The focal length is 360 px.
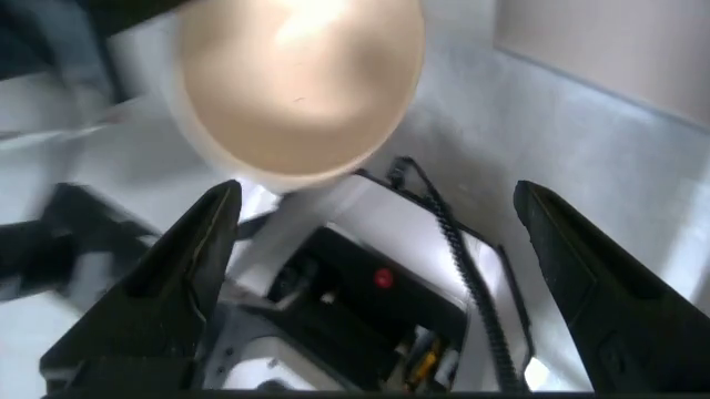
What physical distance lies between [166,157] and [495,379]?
708mm

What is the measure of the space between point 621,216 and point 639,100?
221 millimetres

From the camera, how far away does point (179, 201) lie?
2.734 ft

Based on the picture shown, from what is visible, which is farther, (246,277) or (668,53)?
(246,277)

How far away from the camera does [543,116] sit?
0.664 m

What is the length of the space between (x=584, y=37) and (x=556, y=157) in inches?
8.53

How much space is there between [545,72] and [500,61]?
8.2cm

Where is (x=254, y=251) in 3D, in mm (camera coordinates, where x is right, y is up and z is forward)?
(-185, -101, 698)

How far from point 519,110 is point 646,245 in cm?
31.9

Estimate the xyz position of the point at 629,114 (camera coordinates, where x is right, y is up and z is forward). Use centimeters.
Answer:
(47.1, 14.1, 60.5)

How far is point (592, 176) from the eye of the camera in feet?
2.098

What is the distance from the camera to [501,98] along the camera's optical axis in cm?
69.1

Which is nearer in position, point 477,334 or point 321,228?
point 477,334

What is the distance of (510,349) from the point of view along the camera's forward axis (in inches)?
19.65

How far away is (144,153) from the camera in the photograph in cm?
72.3

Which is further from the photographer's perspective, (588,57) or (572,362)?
(572,362)

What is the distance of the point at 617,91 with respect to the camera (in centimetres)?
51.0

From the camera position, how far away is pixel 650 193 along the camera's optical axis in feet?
1.983

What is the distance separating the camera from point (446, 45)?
0.727 metres

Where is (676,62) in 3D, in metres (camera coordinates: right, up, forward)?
(0.436, 0.182, 0.480)

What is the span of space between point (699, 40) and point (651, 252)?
337mm
